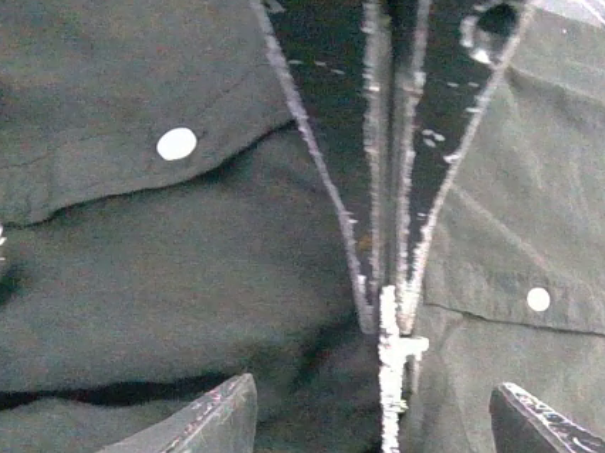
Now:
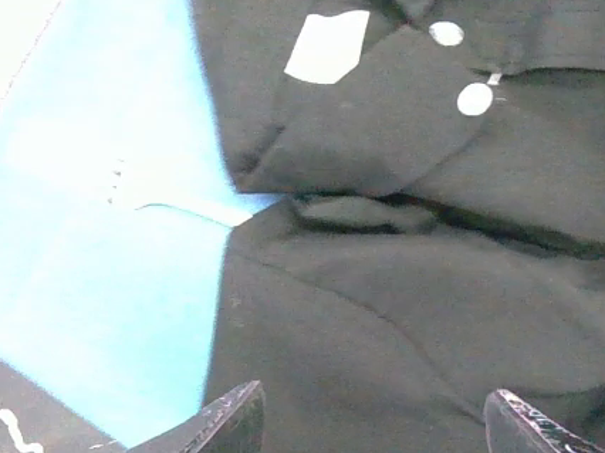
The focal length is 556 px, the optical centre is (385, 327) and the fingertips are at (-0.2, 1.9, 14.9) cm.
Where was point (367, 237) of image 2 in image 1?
out of view
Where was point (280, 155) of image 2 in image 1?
out of view
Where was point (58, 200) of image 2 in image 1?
out of view
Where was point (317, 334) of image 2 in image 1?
out of view
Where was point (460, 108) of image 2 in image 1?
out of view
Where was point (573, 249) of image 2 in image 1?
[154, 392]
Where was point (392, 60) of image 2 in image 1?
out of view
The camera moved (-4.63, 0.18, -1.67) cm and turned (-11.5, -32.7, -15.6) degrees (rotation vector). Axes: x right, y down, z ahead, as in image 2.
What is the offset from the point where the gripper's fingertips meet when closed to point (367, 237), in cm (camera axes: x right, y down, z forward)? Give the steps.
Match in image 1: out of view, so can't triangulate
Depth ≈ 23.8 cm
Right of the camera = (x - centre x) × depth / focal length = (367 - 385) × 23.8 / 556 = -0.8 cm
Down from the camera = (y - centre y) × depth / focal length = (237 - 327) × 23.8 / 556 = -3.9 cm
From the fingertips = (right, down, depth) - fingertips = (-0.8, -3.9, 23.8) - (-0.2, 1.9, 14.9) = (-0.6, -5.8, 8.9) cm
Between the fingers? no
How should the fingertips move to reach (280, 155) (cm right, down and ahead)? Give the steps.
Match in image 1: out of view, so can't triangulate
Depth ≈ 22.3 cm
Right of the camera = (x - centre x) × depth / focal length = (280 - 385) × 22.3 / 556 = -4.2 cm
Down from the camera = (y - centre y) × depth / focal length = (155 - 327) × 22.3 / 556 = -6.9 cm
From the fingertips = (right, down, depth) - fingertips = (-4.2, -6.9, 22.3) - (-0.2, 1.9, 14.9) = (-4.0, -8.8, 7.4) cm
Between the fingers? no
